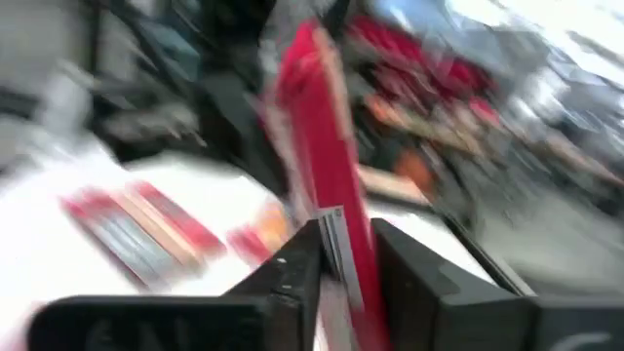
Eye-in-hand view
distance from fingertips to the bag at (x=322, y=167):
1.3 inches
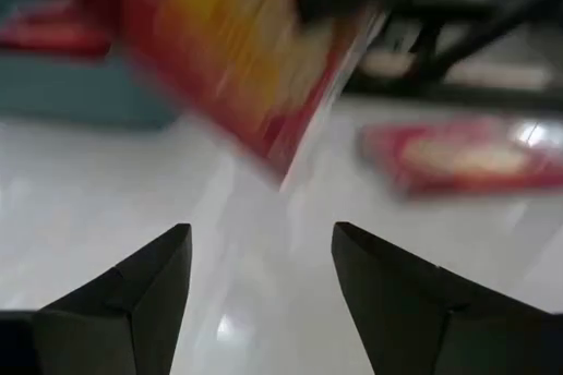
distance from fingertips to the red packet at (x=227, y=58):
2.6 inches
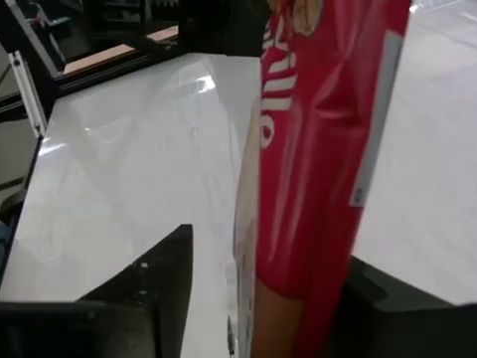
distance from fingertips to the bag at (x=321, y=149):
2.4 inches
